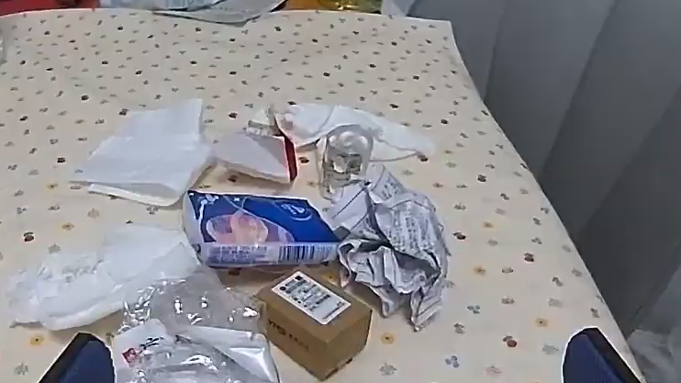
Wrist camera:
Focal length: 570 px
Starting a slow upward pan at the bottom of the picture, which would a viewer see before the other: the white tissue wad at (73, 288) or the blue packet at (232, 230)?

the white tissue wad

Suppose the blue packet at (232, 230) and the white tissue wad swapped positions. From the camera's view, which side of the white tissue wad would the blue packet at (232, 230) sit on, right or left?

left

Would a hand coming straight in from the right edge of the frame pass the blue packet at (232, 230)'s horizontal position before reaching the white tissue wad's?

yes

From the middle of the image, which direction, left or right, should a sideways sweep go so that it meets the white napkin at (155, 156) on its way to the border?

left

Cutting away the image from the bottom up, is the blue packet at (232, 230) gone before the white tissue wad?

no

